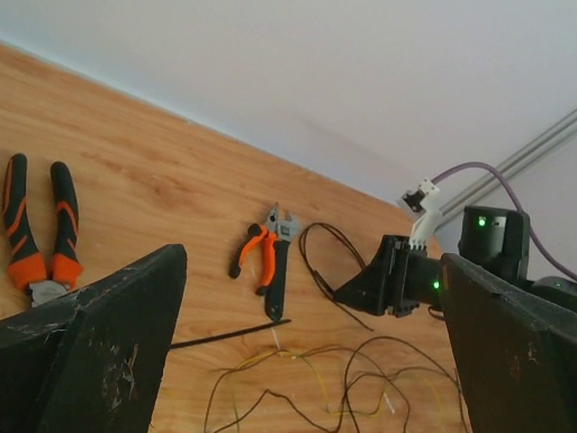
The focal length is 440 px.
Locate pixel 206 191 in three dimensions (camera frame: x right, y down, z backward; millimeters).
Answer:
(-107, -33, -583)

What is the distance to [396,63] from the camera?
0.681m

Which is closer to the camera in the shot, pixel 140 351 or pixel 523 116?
pixel 140 351

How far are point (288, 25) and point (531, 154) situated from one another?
2.109ft

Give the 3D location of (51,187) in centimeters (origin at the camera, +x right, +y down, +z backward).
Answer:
(-23.1, -2.9, -43.8)

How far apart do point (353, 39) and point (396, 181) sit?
375mm

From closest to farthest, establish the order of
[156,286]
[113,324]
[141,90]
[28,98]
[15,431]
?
[15,431] → [113,324] → [156,286] → [28,98] → [141,90]

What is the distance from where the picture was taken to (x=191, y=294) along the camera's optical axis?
472 mm

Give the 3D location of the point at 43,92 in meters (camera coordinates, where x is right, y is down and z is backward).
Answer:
(-0.277, -0.140, -0.503)

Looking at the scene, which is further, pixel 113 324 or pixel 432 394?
pixel 432 394

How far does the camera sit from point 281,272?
1.869ft

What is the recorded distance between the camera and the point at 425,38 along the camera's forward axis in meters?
0.655

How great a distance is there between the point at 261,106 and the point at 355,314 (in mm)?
349

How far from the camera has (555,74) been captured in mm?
779

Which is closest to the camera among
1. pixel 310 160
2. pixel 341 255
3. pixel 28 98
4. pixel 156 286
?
pixel 156 286

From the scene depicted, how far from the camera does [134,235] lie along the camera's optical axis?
0.468 meters

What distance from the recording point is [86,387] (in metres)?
0.089

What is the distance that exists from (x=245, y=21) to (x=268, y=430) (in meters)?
0.486

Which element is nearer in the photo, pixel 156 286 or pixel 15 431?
pixel 15 431

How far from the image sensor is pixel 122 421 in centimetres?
10.6

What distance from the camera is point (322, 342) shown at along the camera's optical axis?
0.554m

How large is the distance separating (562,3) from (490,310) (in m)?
0.764

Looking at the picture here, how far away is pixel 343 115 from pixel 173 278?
0.645 metres
